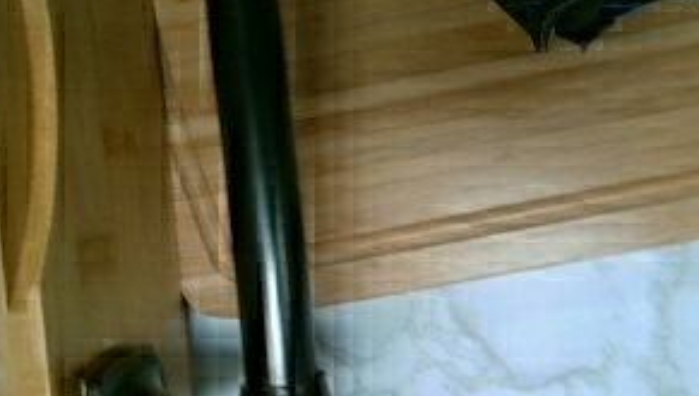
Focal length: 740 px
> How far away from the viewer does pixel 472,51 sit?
It's about 0.275 meters away.
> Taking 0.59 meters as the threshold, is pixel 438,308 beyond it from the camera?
No
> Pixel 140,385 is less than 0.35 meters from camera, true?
Yes
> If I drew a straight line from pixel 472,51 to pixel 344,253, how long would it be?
I get 0.091 meters.
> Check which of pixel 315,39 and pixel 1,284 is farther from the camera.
Pixel 315,39 is further away.
